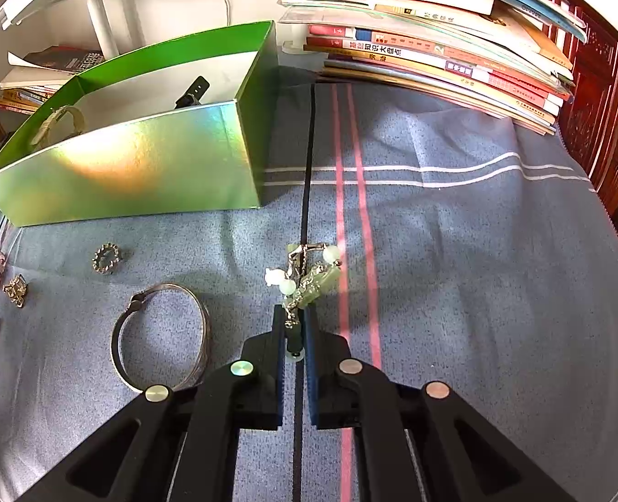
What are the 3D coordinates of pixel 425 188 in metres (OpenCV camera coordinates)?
(0.078, -0.041, 0.174)

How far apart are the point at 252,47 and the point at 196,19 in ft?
0.849

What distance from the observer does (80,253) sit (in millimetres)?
153

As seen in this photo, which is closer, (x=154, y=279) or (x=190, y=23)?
(x=154, y=279)

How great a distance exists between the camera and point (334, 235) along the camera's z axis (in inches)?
6.12

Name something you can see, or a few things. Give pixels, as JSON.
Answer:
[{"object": "beige bangle", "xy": [60, 120]}, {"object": "silver bangle", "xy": [164, 338]}, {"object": "small sparkly ring", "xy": [107, 260]}, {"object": "pale green bead bracelet", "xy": [306, 279]}]

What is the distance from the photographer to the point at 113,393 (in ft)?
0.346

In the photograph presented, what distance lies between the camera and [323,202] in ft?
0.558

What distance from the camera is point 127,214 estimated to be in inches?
6.49

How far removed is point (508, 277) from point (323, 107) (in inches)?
7.91

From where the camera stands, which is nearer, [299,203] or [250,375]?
[250,375]

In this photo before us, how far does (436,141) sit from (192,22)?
1.539 feet

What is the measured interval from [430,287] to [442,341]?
0.095 ft

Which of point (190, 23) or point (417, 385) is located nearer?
point (417, 385)

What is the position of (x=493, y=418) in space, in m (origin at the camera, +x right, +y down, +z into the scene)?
(0.090, 0.081, 0.096)

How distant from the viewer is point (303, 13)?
189mm

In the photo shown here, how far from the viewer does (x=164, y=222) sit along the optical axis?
166mm

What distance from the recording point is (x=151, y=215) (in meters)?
0.169
